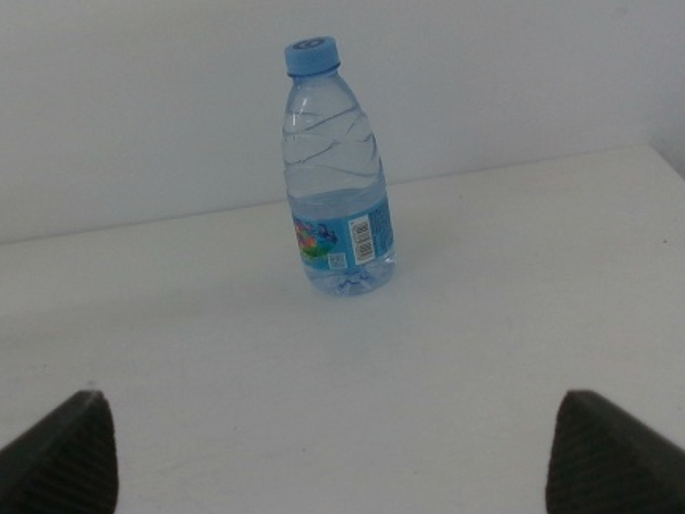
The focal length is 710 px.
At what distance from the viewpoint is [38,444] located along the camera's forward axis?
9.2 centimetres

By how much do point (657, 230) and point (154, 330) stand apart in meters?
0.350

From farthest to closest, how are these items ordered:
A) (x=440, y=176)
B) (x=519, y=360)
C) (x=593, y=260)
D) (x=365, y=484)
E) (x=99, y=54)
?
(x=440, y=176), (x=99, y=54), (x=593, y=260), (x=519, y=360), (x=365, y=484)

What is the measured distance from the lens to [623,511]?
0.097m

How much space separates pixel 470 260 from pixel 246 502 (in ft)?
0.804

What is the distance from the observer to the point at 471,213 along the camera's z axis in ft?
1.877

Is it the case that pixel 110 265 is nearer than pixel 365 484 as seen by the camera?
No

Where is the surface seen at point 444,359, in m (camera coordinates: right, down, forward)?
(0.058, 0.058, 0.414)

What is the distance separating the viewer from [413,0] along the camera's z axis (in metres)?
0.567

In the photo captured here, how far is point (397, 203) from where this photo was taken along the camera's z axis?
2.008ft

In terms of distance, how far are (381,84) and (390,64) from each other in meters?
0.018

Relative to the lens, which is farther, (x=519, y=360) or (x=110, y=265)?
(x=110, y=265)

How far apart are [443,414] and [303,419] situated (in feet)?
0.242

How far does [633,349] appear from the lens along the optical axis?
15.70 inches

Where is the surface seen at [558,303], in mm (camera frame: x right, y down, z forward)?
(130, 28, 448)

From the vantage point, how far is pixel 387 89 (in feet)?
1.978

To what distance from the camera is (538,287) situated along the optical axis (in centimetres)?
46.5

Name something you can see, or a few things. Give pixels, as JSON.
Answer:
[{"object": "water bottle", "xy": [340, 175]}]
